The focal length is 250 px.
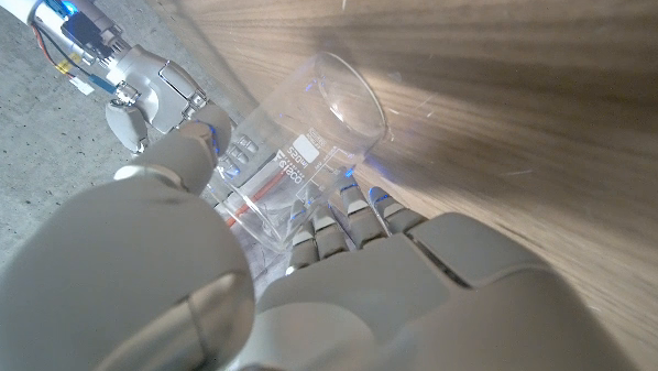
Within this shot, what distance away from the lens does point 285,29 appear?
0.166 metres

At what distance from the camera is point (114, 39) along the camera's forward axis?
0.307 m

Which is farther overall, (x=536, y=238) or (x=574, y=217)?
(x=536, y=238)

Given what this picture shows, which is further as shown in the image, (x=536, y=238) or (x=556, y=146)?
(x=536, y=238)

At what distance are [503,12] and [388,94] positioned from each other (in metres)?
0.065

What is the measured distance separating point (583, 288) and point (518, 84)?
0.109m

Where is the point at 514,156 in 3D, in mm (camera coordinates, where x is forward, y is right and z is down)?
(95, 72, -10)

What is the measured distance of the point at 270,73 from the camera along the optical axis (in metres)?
0.267

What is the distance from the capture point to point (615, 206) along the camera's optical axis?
0.257 ft

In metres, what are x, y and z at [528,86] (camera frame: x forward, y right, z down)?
(0.073, 0.059, -0.027)

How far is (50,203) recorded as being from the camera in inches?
27.67

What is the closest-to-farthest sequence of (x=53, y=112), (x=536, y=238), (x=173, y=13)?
(x=536, y=238), (x=173, y=13), (x=53, y=112)

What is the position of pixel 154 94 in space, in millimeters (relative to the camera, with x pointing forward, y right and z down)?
(348, -244, -117)

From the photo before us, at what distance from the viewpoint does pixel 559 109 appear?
0.234 ft

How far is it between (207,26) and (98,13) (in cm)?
11.4

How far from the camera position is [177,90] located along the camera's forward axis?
356 mm

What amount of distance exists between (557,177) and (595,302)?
0.080m

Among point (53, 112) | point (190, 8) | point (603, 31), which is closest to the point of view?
point (603, 31)

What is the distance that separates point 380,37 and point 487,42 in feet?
0.148

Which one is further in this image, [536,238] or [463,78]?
[536,238]

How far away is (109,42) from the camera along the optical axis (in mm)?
300

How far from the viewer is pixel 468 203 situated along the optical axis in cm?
14.4
